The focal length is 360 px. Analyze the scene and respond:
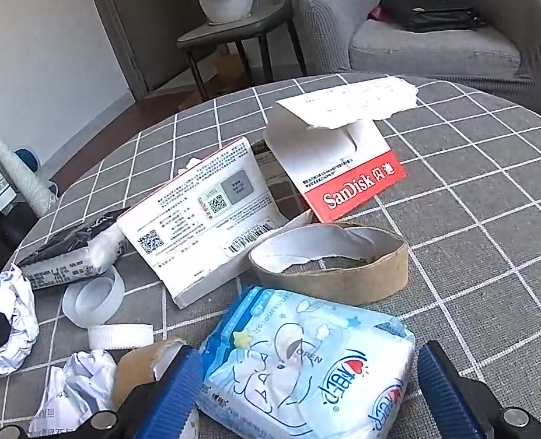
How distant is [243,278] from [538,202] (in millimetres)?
162

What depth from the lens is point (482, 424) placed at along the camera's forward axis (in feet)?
0.192

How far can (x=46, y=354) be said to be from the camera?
16.8 cm

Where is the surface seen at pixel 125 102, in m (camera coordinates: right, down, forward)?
(-1.002, -0.813, 2.235)

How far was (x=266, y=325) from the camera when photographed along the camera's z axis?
0.405 ft

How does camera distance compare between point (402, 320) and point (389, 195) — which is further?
point (389, 195)

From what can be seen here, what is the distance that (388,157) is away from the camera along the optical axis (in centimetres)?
19.5

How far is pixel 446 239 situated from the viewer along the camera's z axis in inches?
6.08

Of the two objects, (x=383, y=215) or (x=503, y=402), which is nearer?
(x=503, y=402)

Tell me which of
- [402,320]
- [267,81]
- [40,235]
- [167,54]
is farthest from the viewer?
[167,54]

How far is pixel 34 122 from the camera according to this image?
168.4 cm

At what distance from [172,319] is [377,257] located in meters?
0.100

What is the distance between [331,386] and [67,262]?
0.154 meters

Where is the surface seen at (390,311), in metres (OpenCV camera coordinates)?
(0.049, 0.037, 0.137)

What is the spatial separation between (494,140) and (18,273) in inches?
12.03

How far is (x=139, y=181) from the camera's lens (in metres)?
0.274

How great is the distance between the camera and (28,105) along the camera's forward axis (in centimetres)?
162.0

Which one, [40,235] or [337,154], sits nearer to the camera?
[337,154]

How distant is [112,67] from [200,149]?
2.278 m

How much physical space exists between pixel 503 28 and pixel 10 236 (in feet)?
4.689

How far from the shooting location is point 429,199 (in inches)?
6.96

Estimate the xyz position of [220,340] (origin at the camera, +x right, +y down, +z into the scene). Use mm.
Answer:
(-19, 44, 126)

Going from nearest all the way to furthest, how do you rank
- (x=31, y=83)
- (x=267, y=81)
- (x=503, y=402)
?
(x=503, y=402) < (x=267, y=81) < (x=31, y=83)
